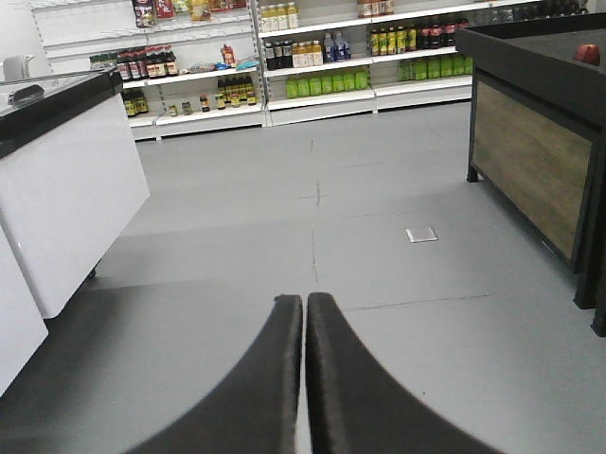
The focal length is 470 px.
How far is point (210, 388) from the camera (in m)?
1.377
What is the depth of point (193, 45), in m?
4.042
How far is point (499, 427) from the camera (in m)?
1.148
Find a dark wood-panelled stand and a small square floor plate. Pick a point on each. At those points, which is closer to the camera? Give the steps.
Dark wood-panelled stand: pixel (537, 142), depth ≈ 164.0 cm
Small square floor plate: pixel (418, 234), depth ≈ 202.9 cm
Depths: 164.0 < 202.9
Answer: dark wood-panelled stand
